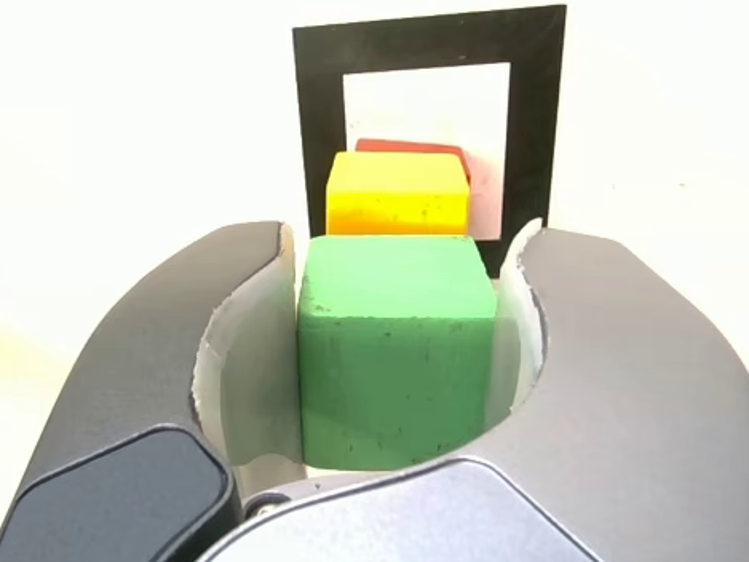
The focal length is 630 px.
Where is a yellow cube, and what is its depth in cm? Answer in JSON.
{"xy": [382, 193], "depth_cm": 17.4}
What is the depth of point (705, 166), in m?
0.23
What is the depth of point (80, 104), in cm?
25.8
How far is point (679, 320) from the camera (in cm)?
7.6
